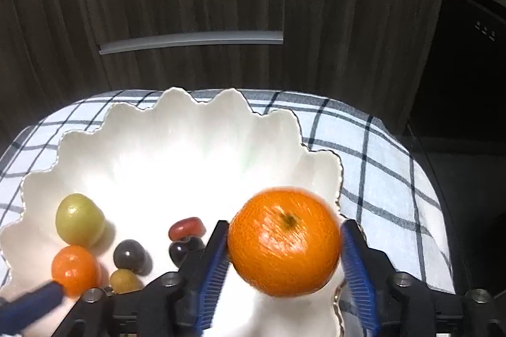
Would carrying the drawer handle to the blurred mandarin move it farther from the camera or closer to the camera?
closer

Is the blurred mandarin to the right of the drawer handle or to the left of it, in the image?
right

In the photo, compared with the blurred mandarin, is the drawer handle down or up?
up

Is the blurred mandarin over 2.3 cm across? (yes/no)
yes

